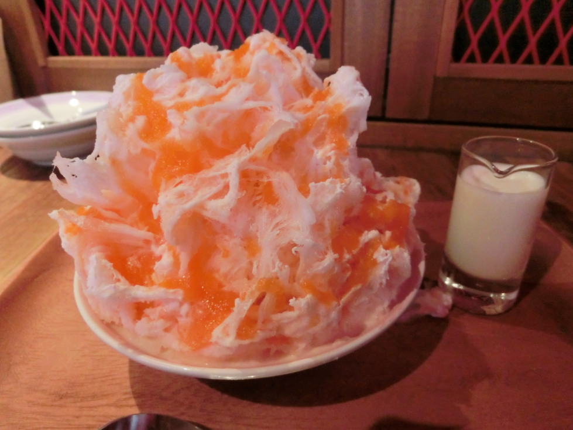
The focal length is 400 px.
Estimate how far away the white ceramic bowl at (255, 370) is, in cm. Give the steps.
Edge pixels: (74, 299), (421, 284)
Physical size ≈ 19.9 cm
Size in pixels = √((421 − 74)² + (299 − 284)²) = 347 px
Depth = focal length × physical size ÷ size in pixels = 400 × 19.9 ÷ 347 = 22.9 cm
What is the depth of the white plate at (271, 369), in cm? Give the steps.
Edge pixels: (72, 291), (425, 273)
Physical size ≈ 20.3 cm
Size in pixels = √((425 − 72)² + (291 − 273)²) = 353 px
Depth = focal length × physical size ÷ size in pixels = 400 × 20.3 ÷ 353 = 23.0 cm
